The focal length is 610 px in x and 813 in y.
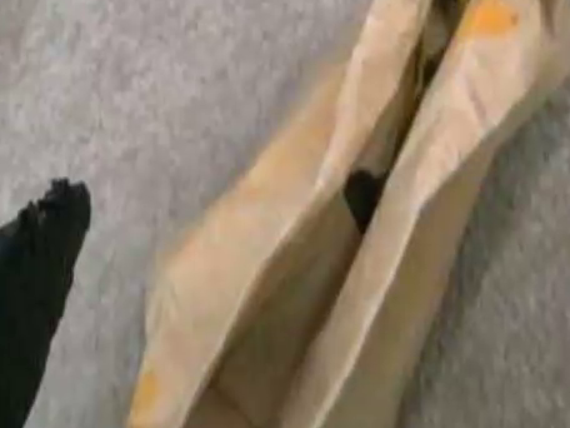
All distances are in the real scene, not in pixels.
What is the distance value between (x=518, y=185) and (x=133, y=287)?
135mm

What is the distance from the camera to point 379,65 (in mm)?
166

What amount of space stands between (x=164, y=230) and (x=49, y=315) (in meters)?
0.113

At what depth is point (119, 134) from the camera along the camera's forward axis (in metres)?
0.242

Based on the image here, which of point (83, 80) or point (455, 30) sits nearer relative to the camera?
point (455, 30)

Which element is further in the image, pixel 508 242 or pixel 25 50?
pixel 25 50

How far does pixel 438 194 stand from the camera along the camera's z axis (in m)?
0.141

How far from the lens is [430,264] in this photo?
152 millimetres

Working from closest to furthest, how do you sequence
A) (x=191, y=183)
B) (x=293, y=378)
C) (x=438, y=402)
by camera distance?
(x=293, y=378), (x=438, y=402), (x=191, y=183)

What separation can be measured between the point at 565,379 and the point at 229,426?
3.92 inches

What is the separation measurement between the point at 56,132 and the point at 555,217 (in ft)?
0.626

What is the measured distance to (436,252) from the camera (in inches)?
5.99

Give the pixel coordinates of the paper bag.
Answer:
(351,257)

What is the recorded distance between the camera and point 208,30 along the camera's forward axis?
247 millimetres

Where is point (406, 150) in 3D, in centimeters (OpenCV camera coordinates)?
(3.0, -1.2, 14.9)

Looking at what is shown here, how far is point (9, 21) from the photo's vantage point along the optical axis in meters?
0.276

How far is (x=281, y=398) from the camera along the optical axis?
14.7 centimetres

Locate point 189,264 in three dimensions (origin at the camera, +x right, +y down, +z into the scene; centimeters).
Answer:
(-2.8, 1.1, 17.9)
